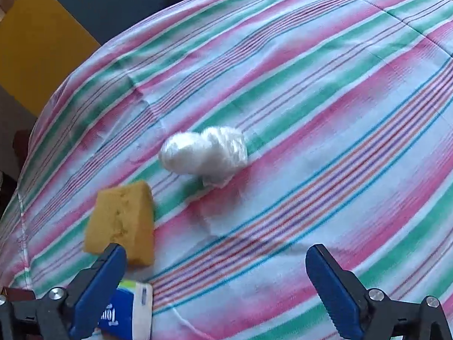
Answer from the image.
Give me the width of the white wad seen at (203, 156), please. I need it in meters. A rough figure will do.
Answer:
About 0.07 meters.
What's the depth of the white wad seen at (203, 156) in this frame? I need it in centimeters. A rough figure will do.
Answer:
About 17 centimeters.
